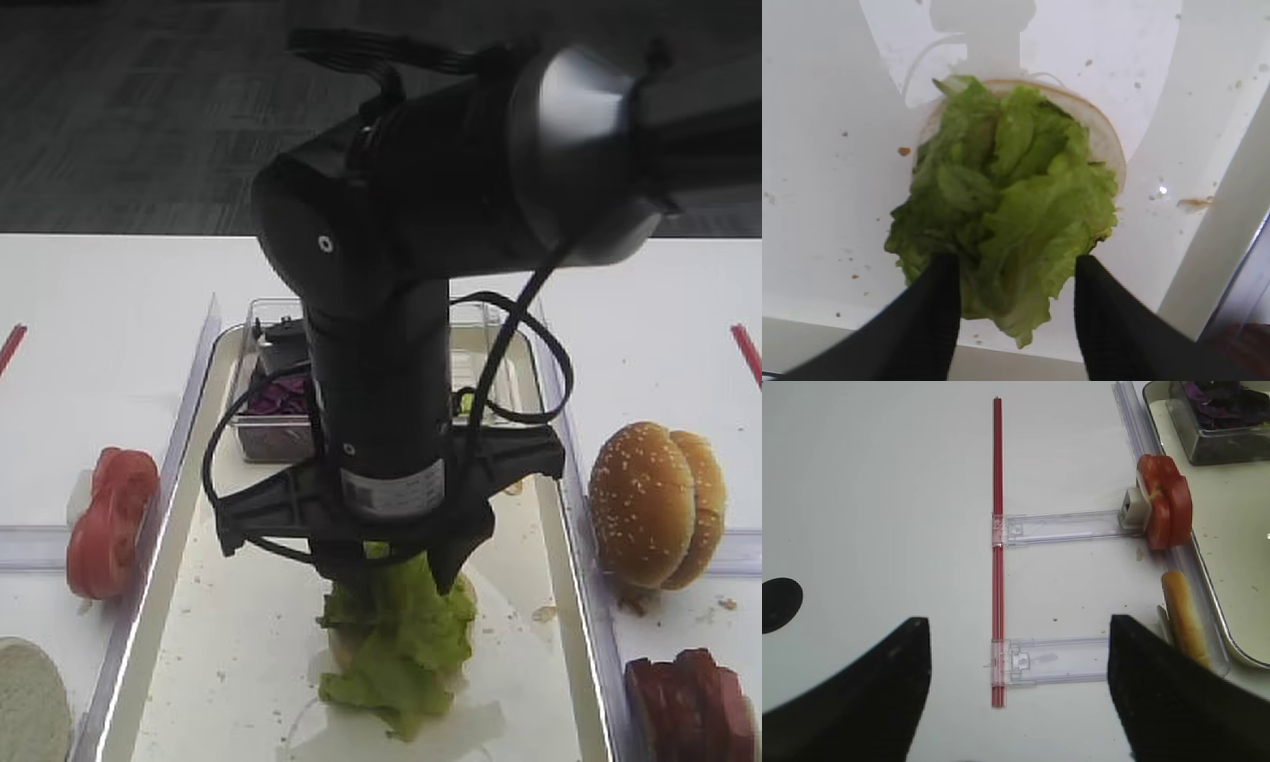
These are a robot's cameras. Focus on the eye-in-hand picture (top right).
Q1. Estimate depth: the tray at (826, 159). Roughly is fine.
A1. 16 cm.

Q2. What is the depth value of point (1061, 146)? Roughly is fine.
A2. 13 cm.

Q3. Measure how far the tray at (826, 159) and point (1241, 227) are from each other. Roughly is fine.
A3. 18 cm.

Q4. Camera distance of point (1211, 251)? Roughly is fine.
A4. 18 cm.

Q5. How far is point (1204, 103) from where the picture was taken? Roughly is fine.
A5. 17 cm.

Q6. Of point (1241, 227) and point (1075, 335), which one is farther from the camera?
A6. Point (1241, 227).

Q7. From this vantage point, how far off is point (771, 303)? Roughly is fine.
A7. 19 cm.

